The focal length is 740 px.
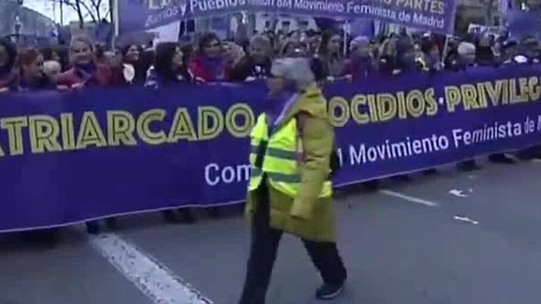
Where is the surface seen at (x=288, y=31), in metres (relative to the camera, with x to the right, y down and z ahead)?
(0.45, -3.01, 18.54)

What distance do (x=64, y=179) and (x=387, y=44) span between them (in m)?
5.65

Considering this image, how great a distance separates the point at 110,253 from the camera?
5864 mm

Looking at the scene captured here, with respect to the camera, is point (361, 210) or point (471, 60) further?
point (471, 60)

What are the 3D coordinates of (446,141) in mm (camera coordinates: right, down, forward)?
(2108, -122, 9028)

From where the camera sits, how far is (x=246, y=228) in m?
6.66

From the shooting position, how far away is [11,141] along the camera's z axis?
5.97 meters

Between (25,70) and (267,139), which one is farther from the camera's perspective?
(25,70)

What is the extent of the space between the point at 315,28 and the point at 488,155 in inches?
335

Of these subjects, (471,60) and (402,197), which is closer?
(402,197)

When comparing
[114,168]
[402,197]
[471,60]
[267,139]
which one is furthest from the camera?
[471,60]

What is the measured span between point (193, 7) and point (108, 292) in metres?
3.39

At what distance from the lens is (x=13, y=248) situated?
6.04 metres

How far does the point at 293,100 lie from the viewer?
4186 millimetres

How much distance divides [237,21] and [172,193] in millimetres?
12277

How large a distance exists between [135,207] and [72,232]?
590 millimetres

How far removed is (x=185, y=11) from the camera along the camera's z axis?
7.25 meters

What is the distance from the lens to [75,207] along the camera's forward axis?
247 inches

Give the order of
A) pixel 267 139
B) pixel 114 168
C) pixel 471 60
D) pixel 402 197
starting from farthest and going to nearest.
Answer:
pixel 471 60, pixel 402 197, pixel 114 168, pixel 267 139

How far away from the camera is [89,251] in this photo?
19.4 ft

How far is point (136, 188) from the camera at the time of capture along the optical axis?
21.7 feet

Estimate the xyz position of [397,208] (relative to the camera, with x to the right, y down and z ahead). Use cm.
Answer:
(125, 56, 740)

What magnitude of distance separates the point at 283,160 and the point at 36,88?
326cm
